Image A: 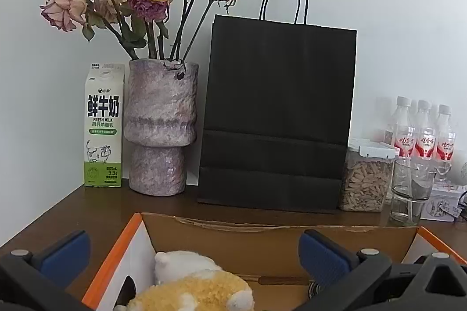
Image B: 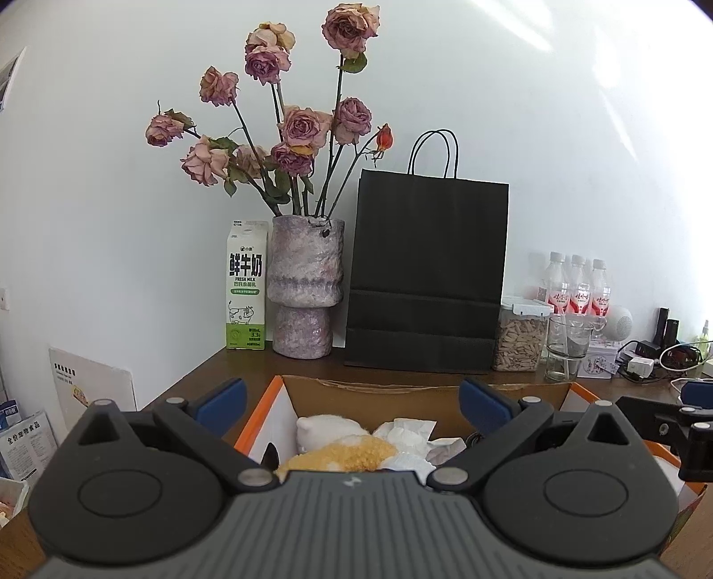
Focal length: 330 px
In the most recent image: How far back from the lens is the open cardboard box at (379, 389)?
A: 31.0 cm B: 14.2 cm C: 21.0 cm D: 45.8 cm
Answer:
A
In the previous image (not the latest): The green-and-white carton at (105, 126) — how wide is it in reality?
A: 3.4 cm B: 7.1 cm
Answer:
B
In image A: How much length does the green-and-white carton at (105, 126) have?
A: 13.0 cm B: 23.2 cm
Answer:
B
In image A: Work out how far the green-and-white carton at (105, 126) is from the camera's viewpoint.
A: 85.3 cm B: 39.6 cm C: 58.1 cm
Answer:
C
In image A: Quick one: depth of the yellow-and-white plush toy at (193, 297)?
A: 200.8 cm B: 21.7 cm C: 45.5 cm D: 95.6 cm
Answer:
B
